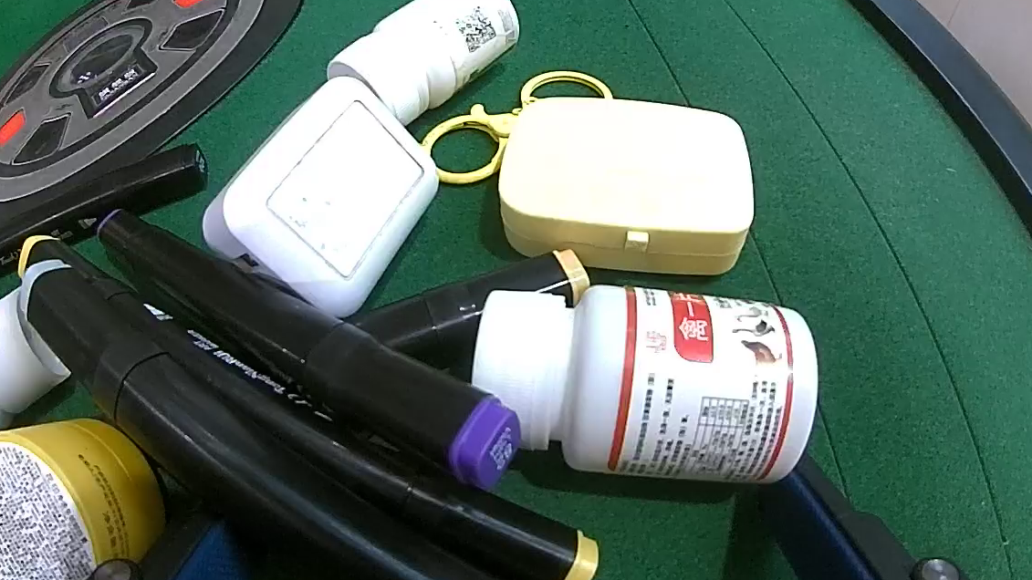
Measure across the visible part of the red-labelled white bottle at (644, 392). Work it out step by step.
Actual span ≈ 3.3 cm
Edge pixels: (636, 476), (655, 289)
Span in the image = √((655 - 636)² + (476 - 289)²) = 188 px
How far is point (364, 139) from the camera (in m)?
0.119
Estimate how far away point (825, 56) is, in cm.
20.2
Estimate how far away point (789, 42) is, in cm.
20.5
